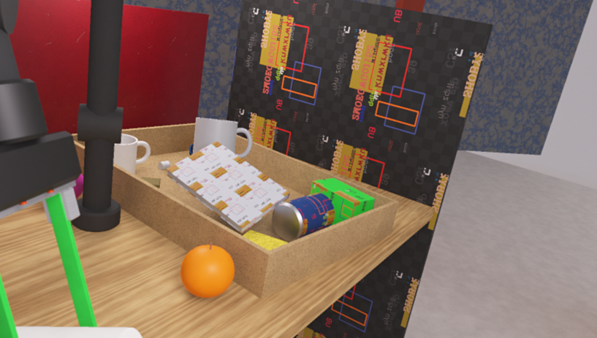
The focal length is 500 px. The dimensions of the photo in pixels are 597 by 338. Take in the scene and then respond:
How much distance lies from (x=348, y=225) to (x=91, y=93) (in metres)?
0.48

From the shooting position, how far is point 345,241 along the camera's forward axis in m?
0.90

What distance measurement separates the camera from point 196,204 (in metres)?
1.02

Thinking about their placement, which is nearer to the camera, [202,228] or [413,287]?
[202,228]

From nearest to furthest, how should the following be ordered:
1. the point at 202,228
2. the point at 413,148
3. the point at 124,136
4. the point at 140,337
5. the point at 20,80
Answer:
the point at 20,80, the point at 140,337, the point at 202,228, the point at 124,136, the point at 413,148

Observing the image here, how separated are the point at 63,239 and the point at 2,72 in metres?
0.15

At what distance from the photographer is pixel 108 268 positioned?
755 mm

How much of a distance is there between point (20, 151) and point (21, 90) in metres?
0.04

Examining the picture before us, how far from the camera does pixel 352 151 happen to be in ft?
4.42

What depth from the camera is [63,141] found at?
40.1 centimetres

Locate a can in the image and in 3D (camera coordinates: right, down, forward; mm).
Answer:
(302, 216), at (8, 85, 905)

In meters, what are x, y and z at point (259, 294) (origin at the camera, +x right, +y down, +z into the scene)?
(-0.057, 0.187, 0.747)

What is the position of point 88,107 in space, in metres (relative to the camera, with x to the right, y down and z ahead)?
(-0.335, -0.098, 0.802)

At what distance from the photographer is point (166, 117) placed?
60.20 inches

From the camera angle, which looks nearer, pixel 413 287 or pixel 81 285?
pixel 81 285

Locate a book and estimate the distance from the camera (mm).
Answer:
(228, 185), 940 mm

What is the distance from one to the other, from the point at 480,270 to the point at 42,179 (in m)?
2.52

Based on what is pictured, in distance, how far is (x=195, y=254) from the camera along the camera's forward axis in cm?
70.7

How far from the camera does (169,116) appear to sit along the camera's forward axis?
1536mm
